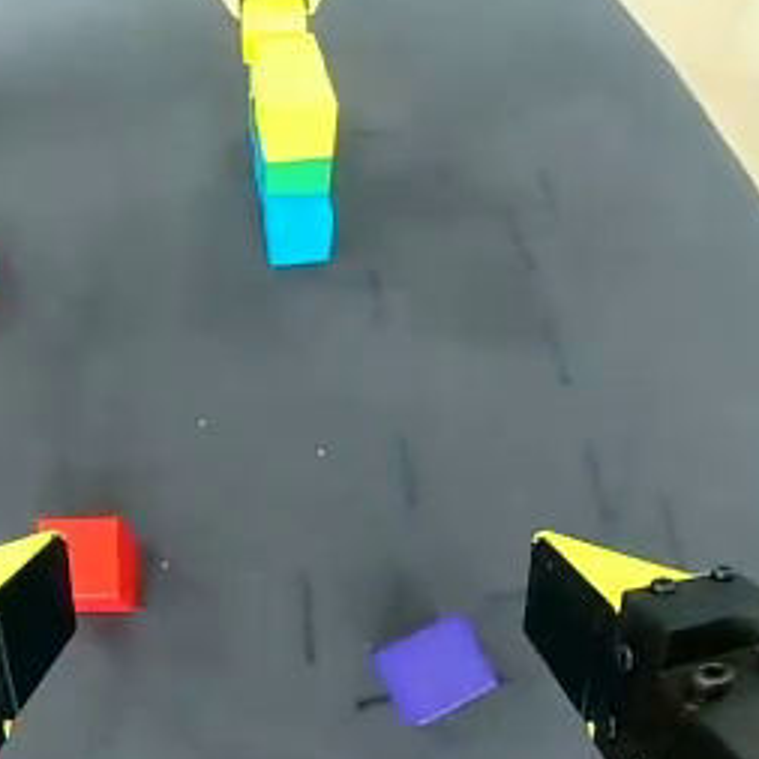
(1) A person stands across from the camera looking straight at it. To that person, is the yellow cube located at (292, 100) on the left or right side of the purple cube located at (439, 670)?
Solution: Right
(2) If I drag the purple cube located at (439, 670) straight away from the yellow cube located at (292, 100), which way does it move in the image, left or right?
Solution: Right
